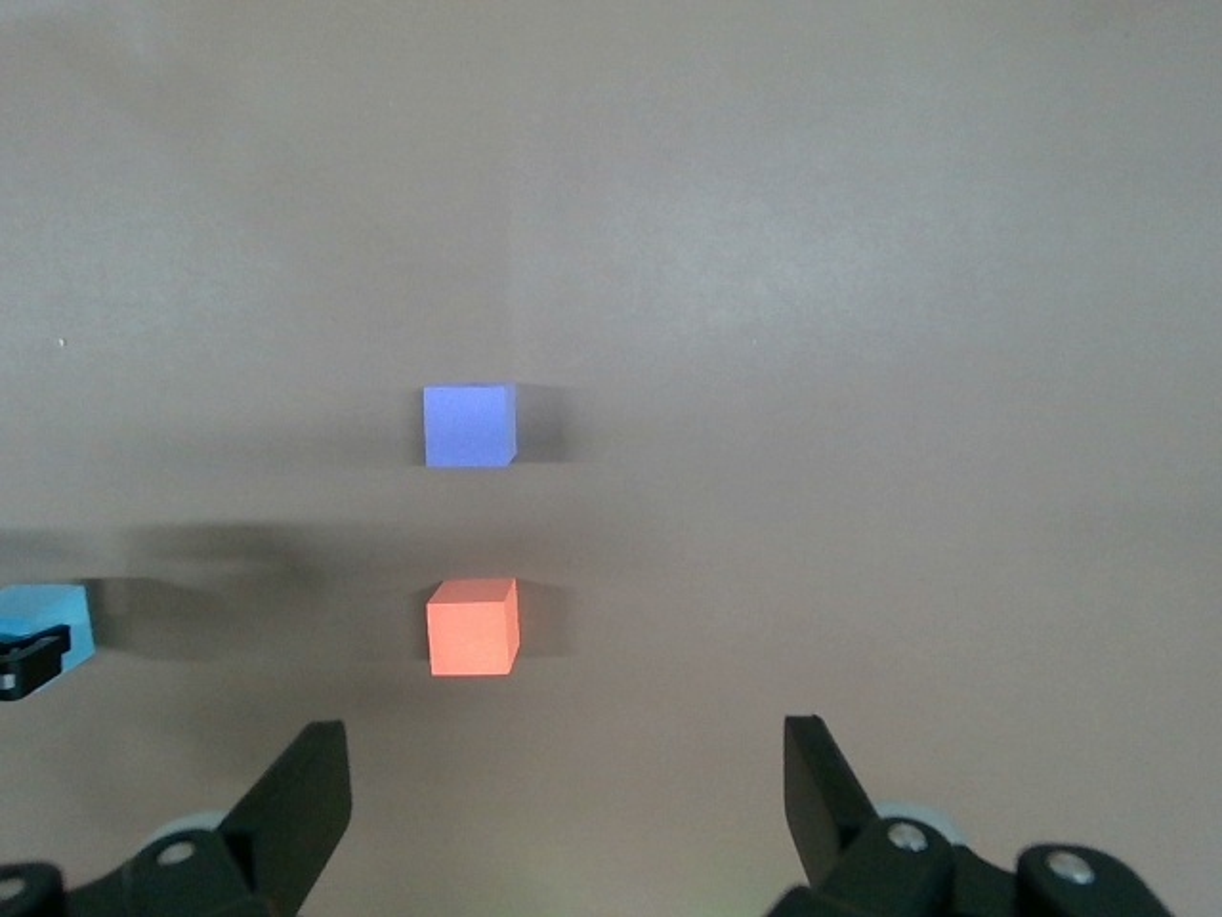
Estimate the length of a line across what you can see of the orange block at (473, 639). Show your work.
Actual span ≈ 7.9 cm
Edges: (473, 579), (473, 677)
Apparent span = 677 - 579 = 98 px
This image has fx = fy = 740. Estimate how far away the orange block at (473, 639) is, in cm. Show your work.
Depth = focal length × actual span / apparent span = 740 × 7.9 / 98 = 59.7 cm
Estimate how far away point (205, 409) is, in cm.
61.3
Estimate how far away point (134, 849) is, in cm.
68.5
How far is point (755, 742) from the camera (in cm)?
65.4
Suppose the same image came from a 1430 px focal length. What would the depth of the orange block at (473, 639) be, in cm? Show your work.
Depth = focal length × actual span / apparent span = 1430 × 7.9 / 98 = 115.3 cm
